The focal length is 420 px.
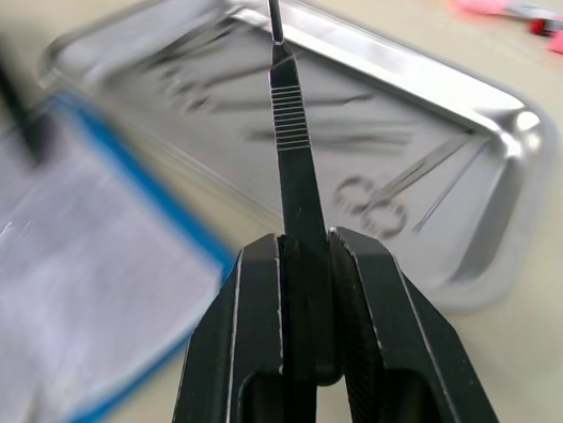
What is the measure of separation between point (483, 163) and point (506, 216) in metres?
0.05

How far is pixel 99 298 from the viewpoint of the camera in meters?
0.19

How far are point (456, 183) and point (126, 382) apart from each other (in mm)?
215

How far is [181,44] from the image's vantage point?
321 mm

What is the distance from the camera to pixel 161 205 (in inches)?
8.91

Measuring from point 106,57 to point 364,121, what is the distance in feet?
0.62

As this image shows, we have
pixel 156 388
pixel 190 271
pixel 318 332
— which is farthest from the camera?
pixel 190 271

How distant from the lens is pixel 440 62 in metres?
0.30

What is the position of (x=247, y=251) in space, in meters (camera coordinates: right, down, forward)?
(-0.007, 0.008, 0.083)

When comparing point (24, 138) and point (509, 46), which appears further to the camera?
point (509, 46)

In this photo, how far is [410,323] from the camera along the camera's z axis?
6.4 centimetres

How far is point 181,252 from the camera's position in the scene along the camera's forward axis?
20.8cm

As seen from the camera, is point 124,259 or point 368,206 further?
point 368,206

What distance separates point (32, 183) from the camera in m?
0.23

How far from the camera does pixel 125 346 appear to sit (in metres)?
0.17

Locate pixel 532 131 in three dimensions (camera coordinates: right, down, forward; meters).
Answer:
(0.167, -0.053, 0.284)

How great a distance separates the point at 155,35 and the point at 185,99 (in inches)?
3.14

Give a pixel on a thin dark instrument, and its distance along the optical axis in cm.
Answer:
(290,135), 11.6 cm
